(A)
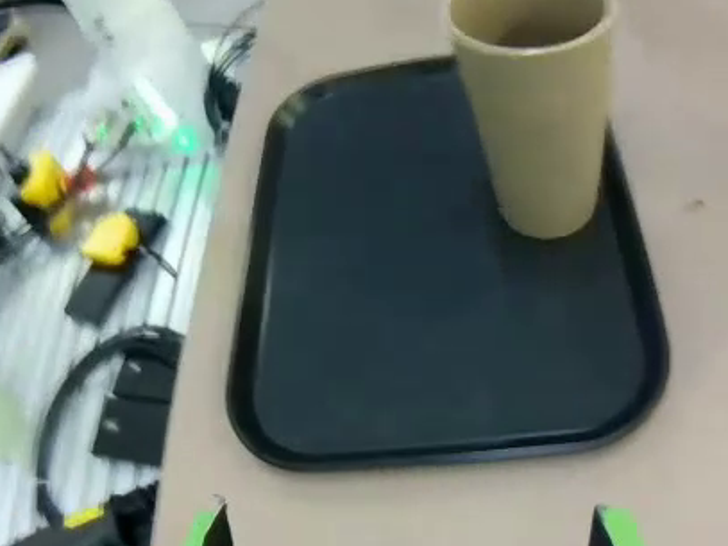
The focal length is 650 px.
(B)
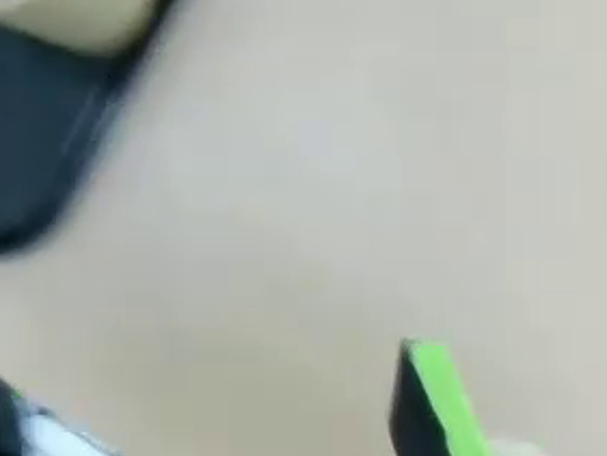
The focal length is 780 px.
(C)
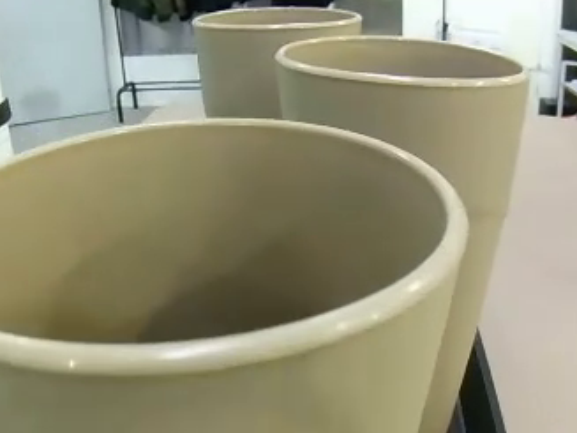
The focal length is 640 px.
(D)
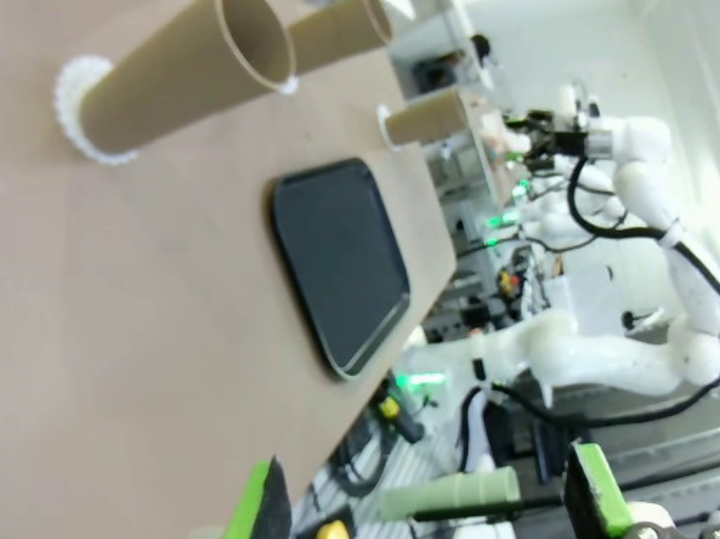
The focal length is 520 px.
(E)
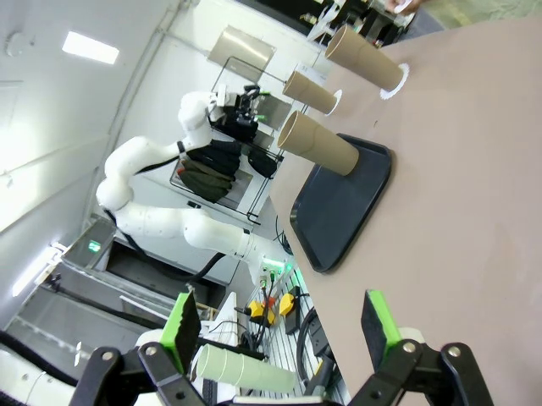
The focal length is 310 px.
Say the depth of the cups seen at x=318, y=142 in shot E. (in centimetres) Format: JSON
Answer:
{"value_cm": 58.0}
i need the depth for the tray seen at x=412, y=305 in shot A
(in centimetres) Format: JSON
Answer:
{"value_cm": 40.4}
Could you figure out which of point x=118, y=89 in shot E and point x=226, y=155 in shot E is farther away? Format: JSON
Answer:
{"value": "point x=226, y=155 in shot E"}
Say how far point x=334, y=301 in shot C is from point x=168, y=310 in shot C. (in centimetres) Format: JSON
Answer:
{"value_cm": 3.4}
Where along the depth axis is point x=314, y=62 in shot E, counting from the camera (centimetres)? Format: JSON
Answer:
{"value_cm": 400.0}
